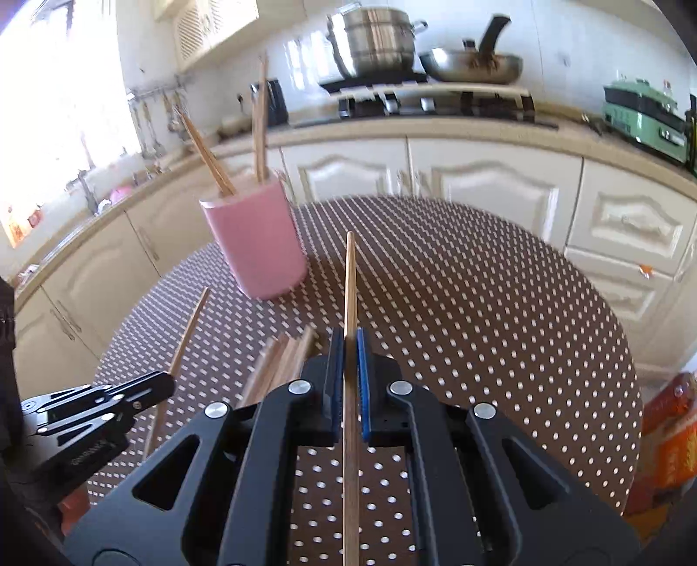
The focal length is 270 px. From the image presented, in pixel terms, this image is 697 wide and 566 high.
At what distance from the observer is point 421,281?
0.824ft

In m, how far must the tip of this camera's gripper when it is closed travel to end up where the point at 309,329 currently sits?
0.10

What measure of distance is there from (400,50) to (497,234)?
0.71m

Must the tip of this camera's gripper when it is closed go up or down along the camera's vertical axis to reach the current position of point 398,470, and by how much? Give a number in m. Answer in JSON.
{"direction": "down", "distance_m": 0.083}

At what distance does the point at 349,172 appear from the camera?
27.75 inches

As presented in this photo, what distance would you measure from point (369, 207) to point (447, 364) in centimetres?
27.1

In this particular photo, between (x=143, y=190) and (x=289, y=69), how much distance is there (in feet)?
3.25

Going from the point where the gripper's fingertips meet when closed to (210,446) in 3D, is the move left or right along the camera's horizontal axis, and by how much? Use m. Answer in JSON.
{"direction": "left", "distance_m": 0.037}

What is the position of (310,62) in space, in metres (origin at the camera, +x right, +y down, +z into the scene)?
(-0.202, -1.052, 1.070)

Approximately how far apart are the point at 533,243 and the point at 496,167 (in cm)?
31.6

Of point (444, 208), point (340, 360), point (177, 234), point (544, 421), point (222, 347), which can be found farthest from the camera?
point (177, 234)

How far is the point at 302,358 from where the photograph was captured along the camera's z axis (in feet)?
0.65

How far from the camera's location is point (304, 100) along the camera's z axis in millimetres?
1239

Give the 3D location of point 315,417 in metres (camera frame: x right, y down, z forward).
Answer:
(-0.010, 0.044, 0.071)

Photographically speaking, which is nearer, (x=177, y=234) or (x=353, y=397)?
(x=353, y=397)

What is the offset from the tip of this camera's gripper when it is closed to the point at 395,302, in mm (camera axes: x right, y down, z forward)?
(39, -6, 106)

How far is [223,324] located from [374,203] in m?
0.28

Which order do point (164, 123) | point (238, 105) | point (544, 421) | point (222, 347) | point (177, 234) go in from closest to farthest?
1. point (544, 421)
2. point (222, 347)
3. point (177, 234)
4. point (164, 123)
5. point (238, 105)

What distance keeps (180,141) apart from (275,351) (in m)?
1.62

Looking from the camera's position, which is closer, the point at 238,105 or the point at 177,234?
the point at 177,234

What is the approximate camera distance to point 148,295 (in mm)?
316

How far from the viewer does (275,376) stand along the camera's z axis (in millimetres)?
188

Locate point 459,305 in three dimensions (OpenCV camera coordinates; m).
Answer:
(0.095, 0.032, 0.218)

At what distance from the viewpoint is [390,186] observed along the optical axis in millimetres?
669

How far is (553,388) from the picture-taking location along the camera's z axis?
13.5cm

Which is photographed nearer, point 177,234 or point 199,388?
point 199,388

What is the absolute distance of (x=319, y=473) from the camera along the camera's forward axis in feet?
0.42
